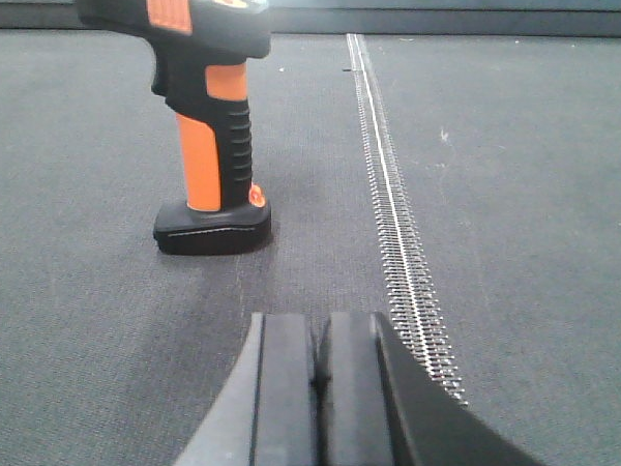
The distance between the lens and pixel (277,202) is 39.7cm.
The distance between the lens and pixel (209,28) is 25.5cm.
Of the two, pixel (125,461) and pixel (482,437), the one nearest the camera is pixel (482,437).
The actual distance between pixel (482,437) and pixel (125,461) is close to 18.8cm.
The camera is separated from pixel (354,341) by 10.2cm.
